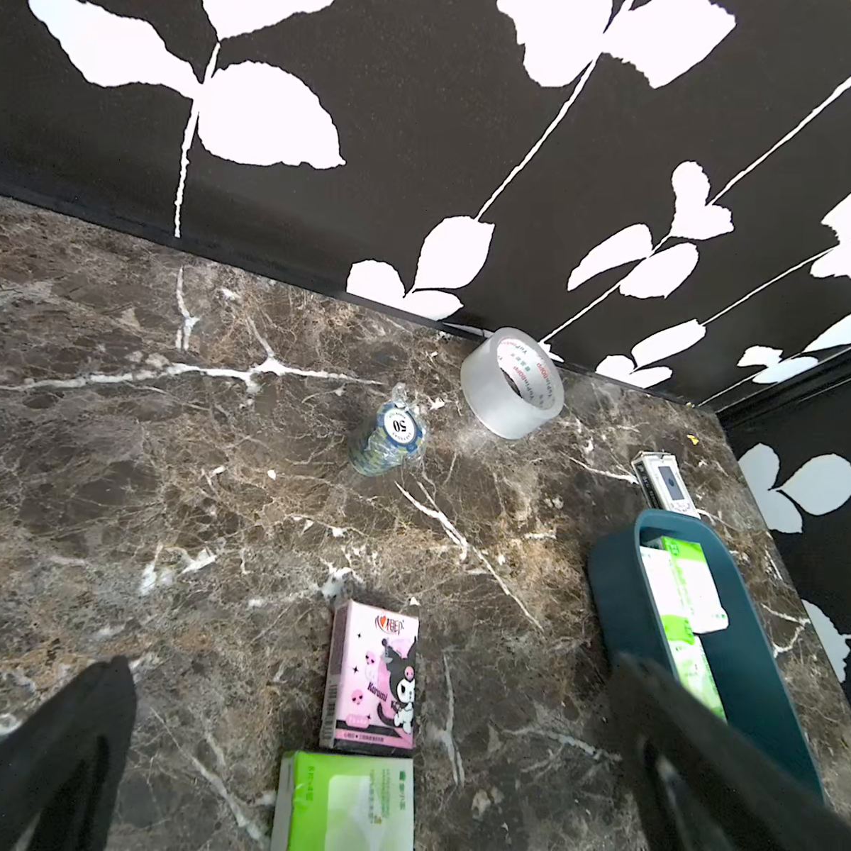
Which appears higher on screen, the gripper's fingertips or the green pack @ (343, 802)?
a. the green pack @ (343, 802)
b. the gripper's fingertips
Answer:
b
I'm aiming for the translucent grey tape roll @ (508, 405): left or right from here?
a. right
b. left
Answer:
a
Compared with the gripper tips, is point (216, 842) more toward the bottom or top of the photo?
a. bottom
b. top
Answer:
a
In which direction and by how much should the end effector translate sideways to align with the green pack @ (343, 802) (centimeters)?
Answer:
left: 1.9 cm
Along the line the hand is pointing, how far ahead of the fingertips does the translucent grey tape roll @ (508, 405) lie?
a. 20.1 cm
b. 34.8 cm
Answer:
b
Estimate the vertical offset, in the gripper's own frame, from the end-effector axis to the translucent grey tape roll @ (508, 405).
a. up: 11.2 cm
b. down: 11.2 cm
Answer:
b
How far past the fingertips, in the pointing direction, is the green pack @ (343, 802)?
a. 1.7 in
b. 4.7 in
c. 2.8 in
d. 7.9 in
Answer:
c
